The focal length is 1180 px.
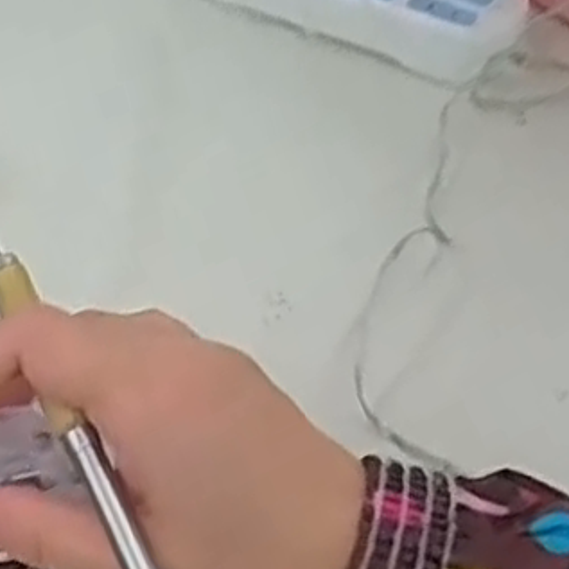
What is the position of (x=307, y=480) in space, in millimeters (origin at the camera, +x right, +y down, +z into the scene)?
(6, 51, 311)

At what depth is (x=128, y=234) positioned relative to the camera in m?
0.483

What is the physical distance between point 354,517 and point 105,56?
0.342m

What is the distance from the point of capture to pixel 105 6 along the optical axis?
619mm

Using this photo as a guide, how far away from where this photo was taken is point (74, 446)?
307 millimetres

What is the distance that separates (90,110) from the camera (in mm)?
548

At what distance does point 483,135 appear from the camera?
0.552 m

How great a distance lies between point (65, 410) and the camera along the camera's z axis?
0.999 feet

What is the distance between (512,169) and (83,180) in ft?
0.624

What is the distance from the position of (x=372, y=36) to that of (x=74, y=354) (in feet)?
1.089

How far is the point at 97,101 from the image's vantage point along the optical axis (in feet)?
1.814

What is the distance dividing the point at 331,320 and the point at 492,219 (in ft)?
0.311

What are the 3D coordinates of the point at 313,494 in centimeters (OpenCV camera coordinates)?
(0.7, 5.4, 31.0)

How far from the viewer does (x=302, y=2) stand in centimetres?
59.6

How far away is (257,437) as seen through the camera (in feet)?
1.024

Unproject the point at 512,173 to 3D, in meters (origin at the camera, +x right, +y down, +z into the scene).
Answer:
(0.100, -0.049, 0.525)
